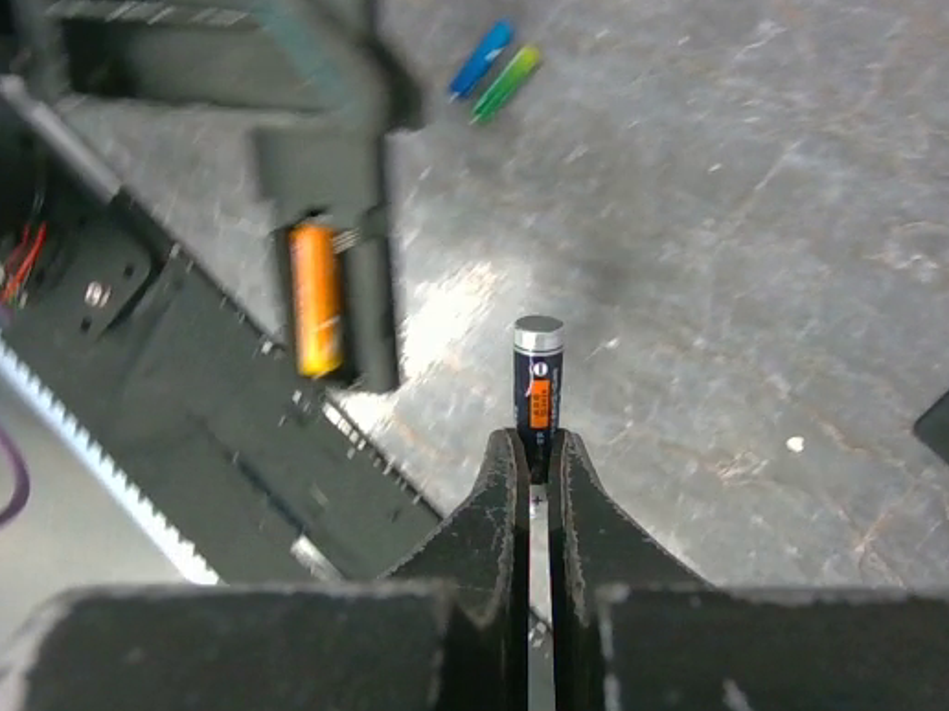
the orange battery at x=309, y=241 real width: 14 mm
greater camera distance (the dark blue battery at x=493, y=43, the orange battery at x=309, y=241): the dark blue battery
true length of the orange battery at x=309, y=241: 44 mm
